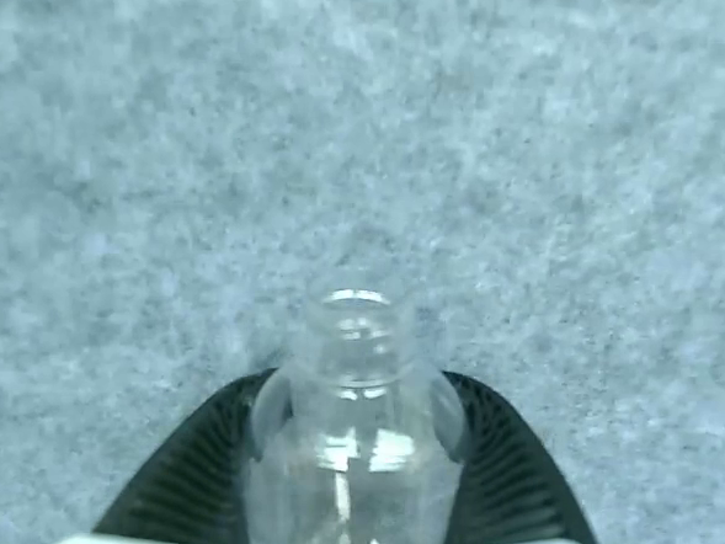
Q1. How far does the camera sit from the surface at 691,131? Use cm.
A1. 11.1 centimetres.

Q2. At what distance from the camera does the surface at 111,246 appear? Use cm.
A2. 11.7 centimetres.

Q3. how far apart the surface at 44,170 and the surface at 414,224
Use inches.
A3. 2.9 inches.

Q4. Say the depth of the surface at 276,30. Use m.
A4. 0.105 metres.

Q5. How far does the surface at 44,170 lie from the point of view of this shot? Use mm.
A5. 112 millimetres.

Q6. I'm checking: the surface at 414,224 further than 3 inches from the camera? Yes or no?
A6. Yes.

